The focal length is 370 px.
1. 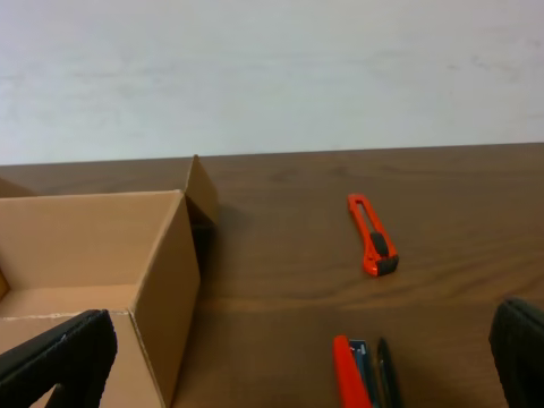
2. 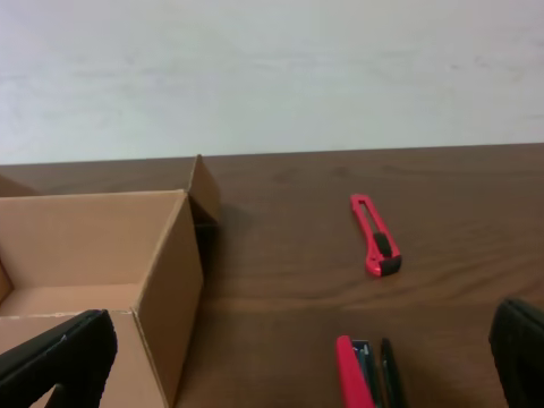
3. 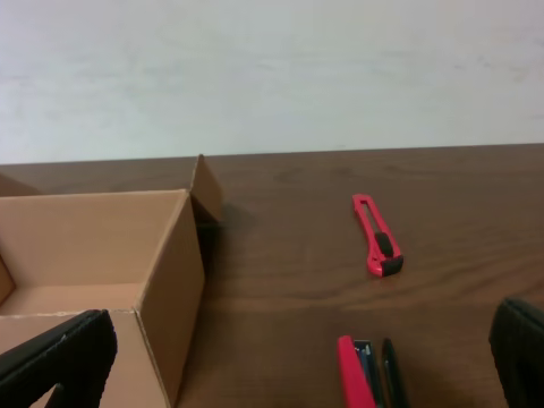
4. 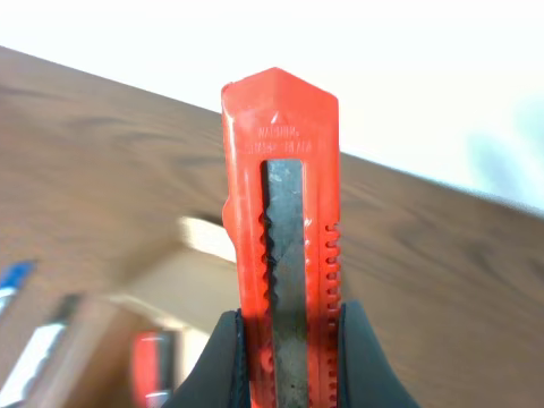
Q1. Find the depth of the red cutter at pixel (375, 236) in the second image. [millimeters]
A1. The red cutter at pixel (375, 236) in the second image sits about 390 millimeters away.

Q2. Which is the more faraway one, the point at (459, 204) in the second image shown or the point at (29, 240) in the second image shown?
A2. The point at (459, 204) in the second image shown is more distant.

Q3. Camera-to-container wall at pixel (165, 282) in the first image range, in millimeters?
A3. 262 millimeters from the camera.

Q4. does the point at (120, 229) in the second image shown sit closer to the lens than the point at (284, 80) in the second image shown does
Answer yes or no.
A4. yes

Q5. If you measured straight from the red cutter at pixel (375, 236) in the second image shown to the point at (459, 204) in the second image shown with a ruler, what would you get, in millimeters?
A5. Approximately 146 millimeters.

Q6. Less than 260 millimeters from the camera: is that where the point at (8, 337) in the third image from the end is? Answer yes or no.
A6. yes

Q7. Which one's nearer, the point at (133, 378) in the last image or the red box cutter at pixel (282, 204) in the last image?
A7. The red box cutter at pixel (282, 204) in the last image is nearer the lens.

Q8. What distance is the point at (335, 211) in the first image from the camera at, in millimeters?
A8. I'd say 459 millimeters.

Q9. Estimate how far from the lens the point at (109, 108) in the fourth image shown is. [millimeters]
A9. Estimated at 625 millimeters.

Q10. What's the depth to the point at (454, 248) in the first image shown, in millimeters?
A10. It's roughly 381 millimeters from the lens.

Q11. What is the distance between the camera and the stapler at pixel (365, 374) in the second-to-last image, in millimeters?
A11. That's 251 millimeters.

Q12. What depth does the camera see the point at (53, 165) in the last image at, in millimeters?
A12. It's roughly 595 millimeters from the lens.

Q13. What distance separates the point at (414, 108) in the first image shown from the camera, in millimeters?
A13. It's 579 millimeters away.

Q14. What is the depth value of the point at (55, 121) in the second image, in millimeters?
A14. Estimated at 595 millimeters.

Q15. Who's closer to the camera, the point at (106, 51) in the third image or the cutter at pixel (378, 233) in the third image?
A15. It looks like the cutter at pixel (378, 233) in the third image is nearer.

